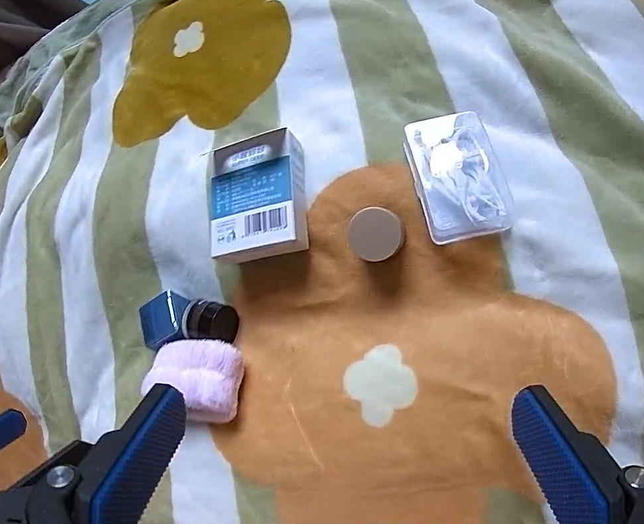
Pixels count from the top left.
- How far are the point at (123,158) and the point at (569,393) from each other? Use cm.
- It's about 43.6 centimeters.
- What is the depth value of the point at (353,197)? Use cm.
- About 27.4 centimeters.
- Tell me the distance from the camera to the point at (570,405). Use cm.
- That's 18.2 centimeters.
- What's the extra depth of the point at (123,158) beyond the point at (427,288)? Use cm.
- It's 13.1 centimeters farther away.
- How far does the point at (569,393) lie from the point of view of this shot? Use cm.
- It's about 18.5 centimeters away.
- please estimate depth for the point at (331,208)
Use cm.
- Depth: 27.8 centimeters.
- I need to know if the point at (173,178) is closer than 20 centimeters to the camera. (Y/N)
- N
